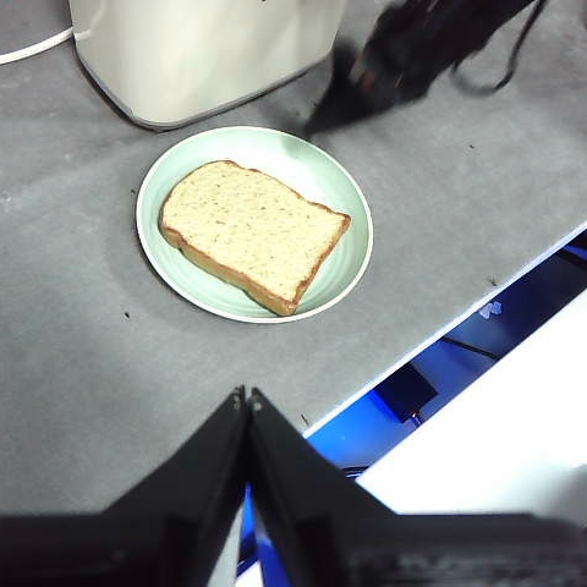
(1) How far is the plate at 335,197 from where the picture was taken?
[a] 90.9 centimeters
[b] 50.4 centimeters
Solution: [b] 50.4 centimeters
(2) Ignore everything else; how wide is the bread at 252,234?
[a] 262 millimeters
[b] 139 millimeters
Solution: [b] 139 millimeters
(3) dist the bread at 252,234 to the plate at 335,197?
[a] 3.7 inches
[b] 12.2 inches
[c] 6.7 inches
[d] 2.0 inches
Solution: [a] 3.7 inches
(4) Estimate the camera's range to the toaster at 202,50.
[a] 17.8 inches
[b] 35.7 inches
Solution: [a] 17.8 inches
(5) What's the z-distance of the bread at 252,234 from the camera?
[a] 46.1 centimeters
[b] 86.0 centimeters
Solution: [a] 46.1 centimeters
